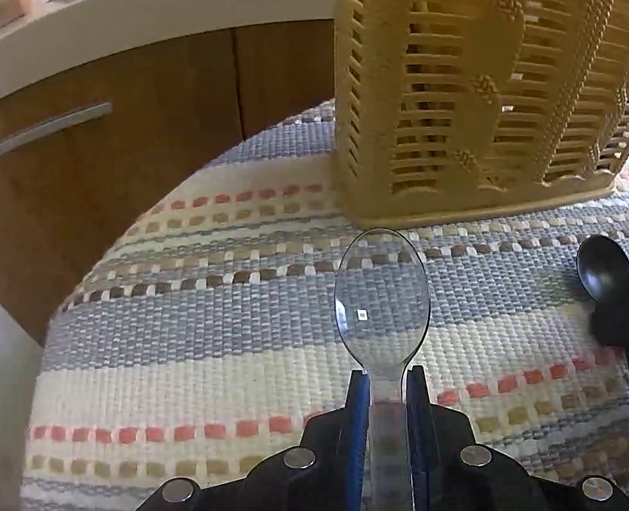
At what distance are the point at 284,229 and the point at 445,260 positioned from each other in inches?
3.15

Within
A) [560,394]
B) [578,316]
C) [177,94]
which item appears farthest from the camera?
[177,94]

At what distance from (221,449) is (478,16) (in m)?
0.182

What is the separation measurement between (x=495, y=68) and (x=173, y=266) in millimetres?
168

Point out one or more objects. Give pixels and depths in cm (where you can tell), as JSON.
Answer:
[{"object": "tan slatted basket", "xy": [505, 80], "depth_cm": 13.3}, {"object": "black spoon", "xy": [605, 267], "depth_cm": 15.5}, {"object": "clear spoon", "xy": [384, 304]}, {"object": "striped cloth", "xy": [198, 348], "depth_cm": 15.8}]

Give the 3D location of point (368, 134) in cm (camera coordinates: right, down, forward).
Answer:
(2.1, -4.9, 15.4)

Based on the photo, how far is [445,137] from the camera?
15.5 centimetres

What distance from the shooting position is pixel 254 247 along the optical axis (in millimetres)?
190

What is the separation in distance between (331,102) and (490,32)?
16.7 cm

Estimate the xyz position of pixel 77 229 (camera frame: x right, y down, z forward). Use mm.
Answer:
(-253, -32, 362)

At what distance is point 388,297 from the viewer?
0.460 feet

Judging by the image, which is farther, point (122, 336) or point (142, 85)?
point (142, 85)

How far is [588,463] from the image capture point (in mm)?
110

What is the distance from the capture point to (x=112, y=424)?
0.454 feet

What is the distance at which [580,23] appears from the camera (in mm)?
109

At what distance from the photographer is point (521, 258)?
0.578 ft

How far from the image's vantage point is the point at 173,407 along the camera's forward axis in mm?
143

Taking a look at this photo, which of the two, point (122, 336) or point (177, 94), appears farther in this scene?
point (177, 94)
